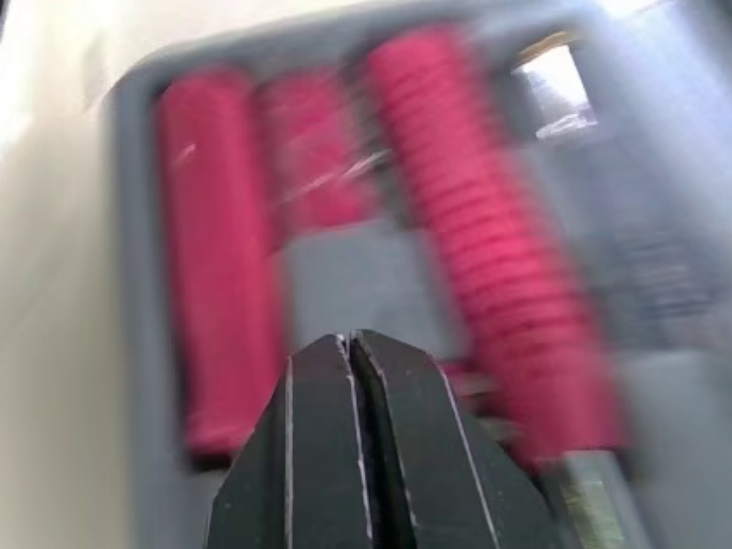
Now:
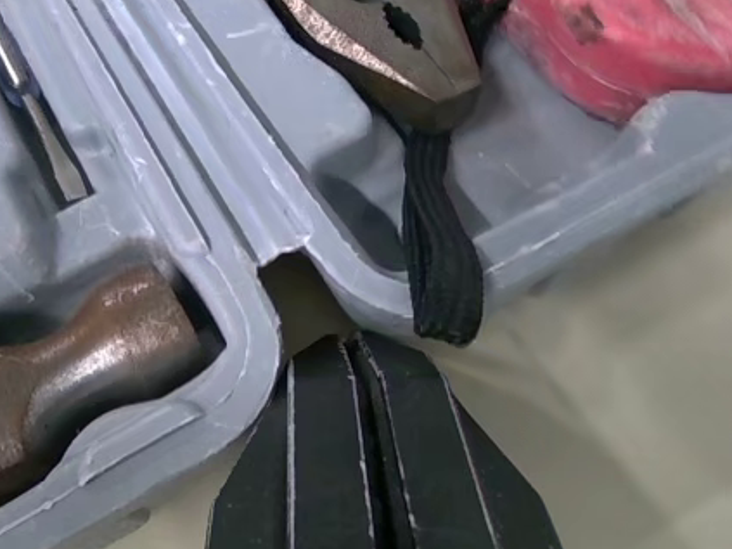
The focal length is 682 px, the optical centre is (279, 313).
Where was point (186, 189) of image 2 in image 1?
out of view
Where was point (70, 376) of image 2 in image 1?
out of view
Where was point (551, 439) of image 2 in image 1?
out of view
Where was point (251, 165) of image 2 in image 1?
out of view
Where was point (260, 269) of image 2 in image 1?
out of view
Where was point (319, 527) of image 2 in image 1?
on the gripper
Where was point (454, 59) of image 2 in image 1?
out of view
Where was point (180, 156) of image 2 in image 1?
out of view
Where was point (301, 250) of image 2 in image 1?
out of view
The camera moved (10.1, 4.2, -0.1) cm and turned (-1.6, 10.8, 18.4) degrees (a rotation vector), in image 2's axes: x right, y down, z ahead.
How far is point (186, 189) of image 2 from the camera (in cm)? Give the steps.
Match in image 1: out of view, so can't triangulate
Depth ≈ 10.0 cm
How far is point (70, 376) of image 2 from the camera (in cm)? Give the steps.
Match in image 1: out of view, so can't triangulate
Depth ≈ 9.0 cm
